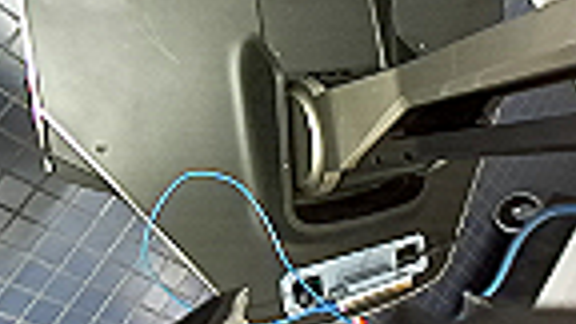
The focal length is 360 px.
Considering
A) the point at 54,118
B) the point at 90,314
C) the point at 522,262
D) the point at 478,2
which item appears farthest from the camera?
the point at 522,262

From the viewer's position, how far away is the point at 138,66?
0.350 meters

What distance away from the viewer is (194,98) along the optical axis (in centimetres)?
37.3

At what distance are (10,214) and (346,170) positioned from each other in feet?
1.845

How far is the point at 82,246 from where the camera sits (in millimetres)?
631

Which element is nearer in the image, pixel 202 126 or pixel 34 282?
pixel 202 126

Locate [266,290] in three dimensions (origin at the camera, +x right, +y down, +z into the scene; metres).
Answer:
(-0.026, 0.149, 0.415)

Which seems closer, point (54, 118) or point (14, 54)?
point (54, 118)

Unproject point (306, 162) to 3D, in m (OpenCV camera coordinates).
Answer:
(0.018, 0.000, 0.360)

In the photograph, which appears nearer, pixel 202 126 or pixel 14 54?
pixel 202 126

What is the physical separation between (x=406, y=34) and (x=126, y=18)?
34.8 cm

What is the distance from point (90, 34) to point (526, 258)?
3.552 ft

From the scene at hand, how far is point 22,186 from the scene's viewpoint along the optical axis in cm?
57.8

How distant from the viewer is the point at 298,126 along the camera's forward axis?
0.363 meters

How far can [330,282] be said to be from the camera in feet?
1.470

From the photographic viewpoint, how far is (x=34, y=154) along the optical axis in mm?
577

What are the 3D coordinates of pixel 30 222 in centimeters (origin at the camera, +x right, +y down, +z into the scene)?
(-43.3, 10.1, 59.1)

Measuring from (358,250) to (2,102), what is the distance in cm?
58.1

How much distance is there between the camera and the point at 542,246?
0.927 m

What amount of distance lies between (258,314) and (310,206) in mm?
142

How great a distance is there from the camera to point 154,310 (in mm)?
708

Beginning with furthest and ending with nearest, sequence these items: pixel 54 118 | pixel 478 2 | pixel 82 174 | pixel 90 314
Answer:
pixel 90 314 → pixel 478 2 → pixel 82 174 → pixel 54 118

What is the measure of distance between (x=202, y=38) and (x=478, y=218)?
96.8 centimetres
